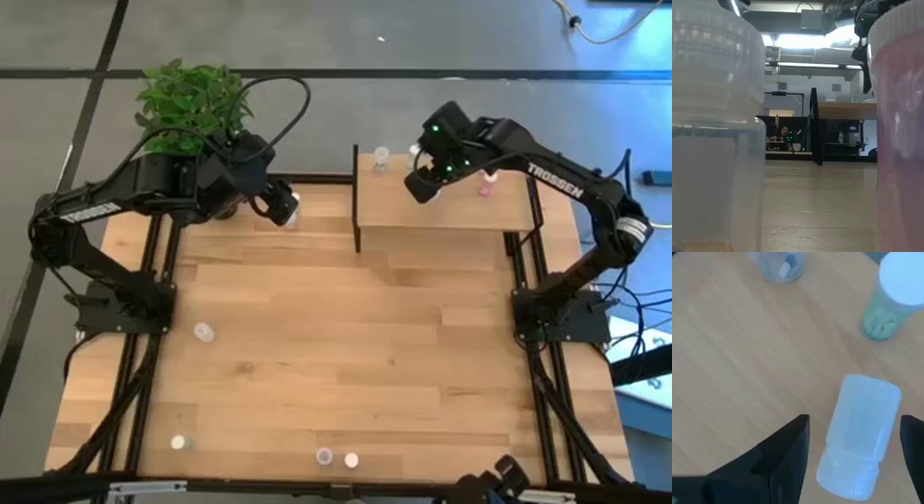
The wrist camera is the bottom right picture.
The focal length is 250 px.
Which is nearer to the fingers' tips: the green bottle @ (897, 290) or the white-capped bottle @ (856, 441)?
The white-capped bottle
